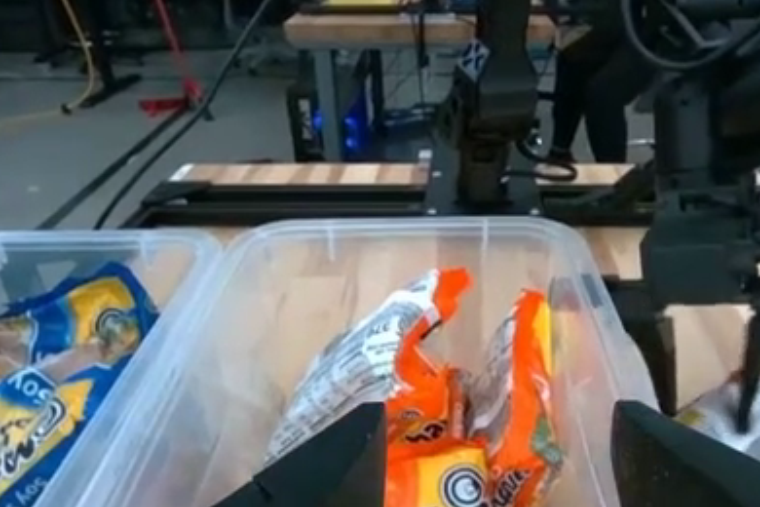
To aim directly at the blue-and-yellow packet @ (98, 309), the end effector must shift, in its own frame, down.
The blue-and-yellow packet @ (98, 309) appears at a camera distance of 360 mm.
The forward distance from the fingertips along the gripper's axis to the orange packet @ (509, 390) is 185 mm.
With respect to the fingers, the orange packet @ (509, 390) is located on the right.
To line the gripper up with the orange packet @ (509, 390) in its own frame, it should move 23 mm right and 84 mm down.
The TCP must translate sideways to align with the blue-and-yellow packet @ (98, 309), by 208 mm left.
